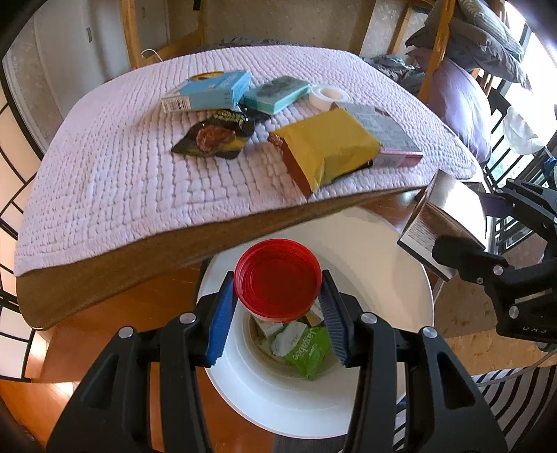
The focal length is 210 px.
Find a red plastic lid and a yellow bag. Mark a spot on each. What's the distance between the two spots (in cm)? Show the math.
Red plastic lid: at (279, 279), depth ≈ 11.6 cm
Yellow bag: at (327, 146), depth ≈ 13.0 cm
Difference across the image ≈ 8.7 cm
Depth difference = 13.0 - 11.6 = 1.4 cm
Straight-line distance = √(difference across the image² + depth difference²) = √(8.7² + 1.4²) = 8.8 cm
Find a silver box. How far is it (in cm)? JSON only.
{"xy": [428, 223], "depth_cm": 11.1}
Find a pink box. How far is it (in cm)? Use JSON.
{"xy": [386, 132], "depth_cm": 16.5}
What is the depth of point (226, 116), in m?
0.160
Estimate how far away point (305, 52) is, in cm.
31.4
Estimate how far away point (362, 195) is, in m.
0.155
